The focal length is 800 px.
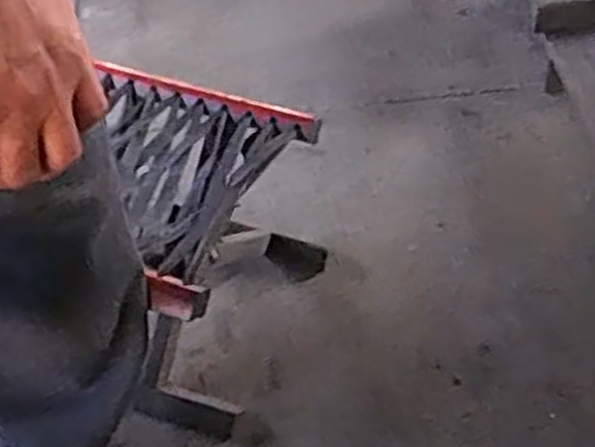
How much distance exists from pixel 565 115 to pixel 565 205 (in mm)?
146

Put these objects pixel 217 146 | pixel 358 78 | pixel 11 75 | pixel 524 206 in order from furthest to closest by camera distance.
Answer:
1. pixel 358 78
2. pixel 524 206
3. pixel 217 146
4. pixel 11 75

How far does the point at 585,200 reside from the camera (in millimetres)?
978

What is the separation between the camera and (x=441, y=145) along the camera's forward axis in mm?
1099

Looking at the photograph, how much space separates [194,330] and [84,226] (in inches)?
14.52

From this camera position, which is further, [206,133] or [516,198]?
[516,198]

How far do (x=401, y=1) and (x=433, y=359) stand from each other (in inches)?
26.76

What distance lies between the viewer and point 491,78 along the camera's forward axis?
3.790 feet

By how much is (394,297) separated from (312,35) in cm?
52.3

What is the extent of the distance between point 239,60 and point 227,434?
2.027 feet

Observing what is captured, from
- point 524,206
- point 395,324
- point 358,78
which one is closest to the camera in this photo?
point 395,324

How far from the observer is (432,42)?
1.25 m

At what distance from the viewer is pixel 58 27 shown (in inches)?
17.29

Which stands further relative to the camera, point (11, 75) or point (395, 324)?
point (395, 324)

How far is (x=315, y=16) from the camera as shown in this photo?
4.325ft

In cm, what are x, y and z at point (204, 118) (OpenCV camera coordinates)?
(-9.1, -10.5, 84.1)

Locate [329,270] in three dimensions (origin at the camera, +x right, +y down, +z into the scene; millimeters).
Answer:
(39, 57, 960)

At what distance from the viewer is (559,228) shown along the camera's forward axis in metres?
0.98

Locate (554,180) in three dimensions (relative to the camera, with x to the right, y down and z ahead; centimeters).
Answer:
(33.7, -5.8, 102.7)

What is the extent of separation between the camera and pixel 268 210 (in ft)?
3.37

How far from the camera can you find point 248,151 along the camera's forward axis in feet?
2.66

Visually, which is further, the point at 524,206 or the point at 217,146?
the point at 524,206

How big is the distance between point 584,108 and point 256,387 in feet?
1.87
